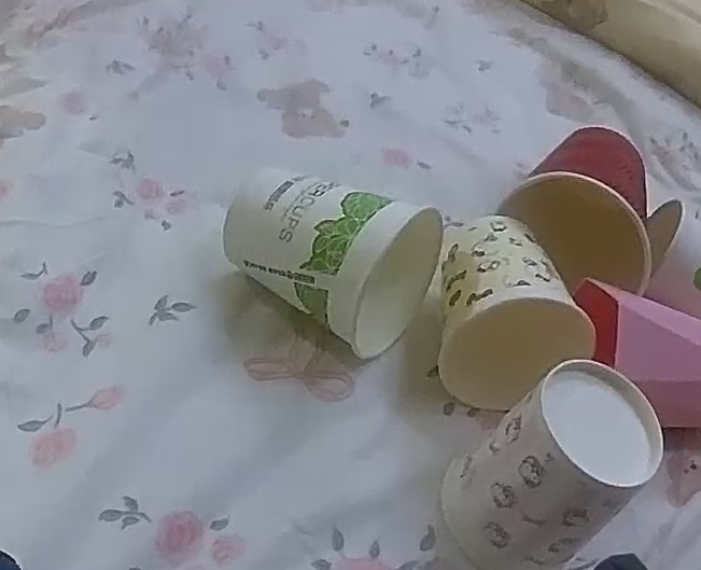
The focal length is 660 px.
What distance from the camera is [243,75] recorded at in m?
0.441

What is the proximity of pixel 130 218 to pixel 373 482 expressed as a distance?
0.180 metres

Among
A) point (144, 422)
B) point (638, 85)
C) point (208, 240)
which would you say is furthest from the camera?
point (638, 85)

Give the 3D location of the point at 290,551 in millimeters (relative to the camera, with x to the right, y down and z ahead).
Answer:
(-21, 96, 226)

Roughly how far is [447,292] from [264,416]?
0.324 feet

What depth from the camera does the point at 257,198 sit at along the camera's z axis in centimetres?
29.2

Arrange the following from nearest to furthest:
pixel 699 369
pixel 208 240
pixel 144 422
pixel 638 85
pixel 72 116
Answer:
1. pixel 144 422
2. pixel 699 369
3. pixel 208 240
4. pixel 72 116
5. pixel 638 85

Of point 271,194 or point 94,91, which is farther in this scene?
point 94,91

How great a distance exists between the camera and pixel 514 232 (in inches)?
12.02

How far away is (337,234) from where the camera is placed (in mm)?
268

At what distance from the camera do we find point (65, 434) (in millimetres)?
234

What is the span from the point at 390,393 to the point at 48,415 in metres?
0.146

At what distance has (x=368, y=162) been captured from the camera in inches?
16.01

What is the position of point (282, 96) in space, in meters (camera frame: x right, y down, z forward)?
(-0.044, -0.128, 0.435)

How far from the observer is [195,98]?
41.1 cm

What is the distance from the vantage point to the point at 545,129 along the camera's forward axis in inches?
19.05

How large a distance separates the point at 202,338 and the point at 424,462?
0.361 ft

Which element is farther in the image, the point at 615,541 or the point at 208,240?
the point at 208,240

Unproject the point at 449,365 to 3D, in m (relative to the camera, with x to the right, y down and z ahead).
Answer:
(0.043, 0.034, 0.281)

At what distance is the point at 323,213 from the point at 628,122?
0.355 metres

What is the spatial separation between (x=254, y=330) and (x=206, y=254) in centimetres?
5.1

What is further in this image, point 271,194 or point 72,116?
point 72,116

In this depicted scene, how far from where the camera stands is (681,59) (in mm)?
540
